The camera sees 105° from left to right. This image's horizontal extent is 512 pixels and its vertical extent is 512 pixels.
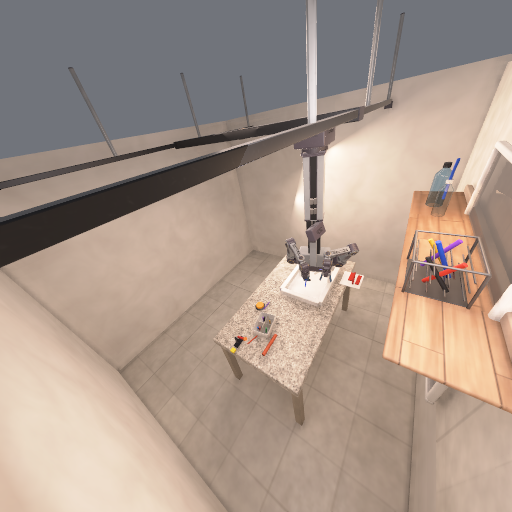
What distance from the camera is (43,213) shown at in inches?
8.59

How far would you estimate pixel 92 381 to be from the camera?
1327 millimetres

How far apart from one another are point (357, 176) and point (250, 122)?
1.82 meters

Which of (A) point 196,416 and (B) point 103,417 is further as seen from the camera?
(A) point 196,416

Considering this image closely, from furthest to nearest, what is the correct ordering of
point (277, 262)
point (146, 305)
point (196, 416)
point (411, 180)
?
point (277, 262)
point (146, 305)
point (411, 180)
point (196, 416)

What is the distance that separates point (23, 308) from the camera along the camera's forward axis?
134.6 cm

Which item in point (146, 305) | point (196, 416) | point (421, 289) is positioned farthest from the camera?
point (146, 305)

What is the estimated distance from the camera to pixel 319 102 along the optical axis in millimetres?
2418

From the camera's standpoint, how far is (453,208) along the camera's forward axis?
4.769 feet

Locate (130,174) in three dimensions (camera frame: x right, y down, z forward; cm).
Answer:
(-149.4, -97.0, 232.9)

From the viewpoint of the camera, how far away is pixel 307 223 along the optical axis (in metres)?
1.72

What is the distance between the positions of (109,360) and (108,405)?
178.0 centimetres

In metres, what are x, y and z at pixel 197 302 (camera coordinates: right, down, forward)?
(-1.067, 0.848, 3.567)

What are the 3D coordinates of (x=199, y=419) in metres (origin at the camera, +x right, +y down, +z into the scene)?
(-0.607, 1.757, 2.102)

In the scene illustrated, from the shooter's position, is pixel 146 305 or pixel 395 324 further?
pixel 146 305

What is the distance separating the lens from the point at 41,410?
61.9cm

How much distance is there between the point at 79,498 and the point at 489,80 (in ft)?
11.18

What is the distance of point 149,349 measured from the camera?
2.92 metres

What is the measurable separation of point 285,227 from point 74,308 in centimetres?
325.2

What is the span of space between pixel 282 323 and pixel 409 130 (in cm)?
245.4

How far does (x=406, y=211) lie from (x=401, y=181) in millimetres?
399

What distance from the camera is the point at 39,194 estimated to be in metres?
1.78

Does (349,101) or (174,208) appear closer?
(349,101)
